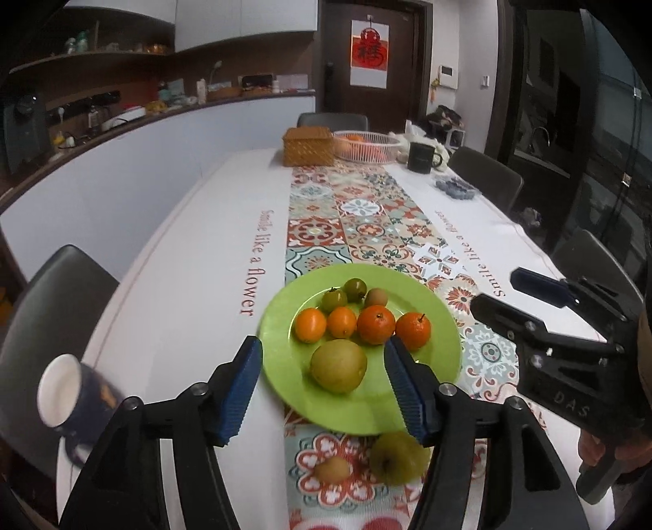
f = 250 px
Q: I want to know how far the spot at [393, 127] is from the camera.
A: 196.7 cm
Q: How far does the spot at [381, 293] lie from the point of view of this shot?
A: 28.7 cm
Q: distance from camera to the spot at [227, 253]?
A: 39.0 cm
Q: how far is it the spot at [227, 253] to the spot at [451, 392]
A: 38.3 cm
Q: Compare the spot at [201, 89] with the spot at [451, 392]: which one is closer to the camera?
A: The spot at [451, 392]
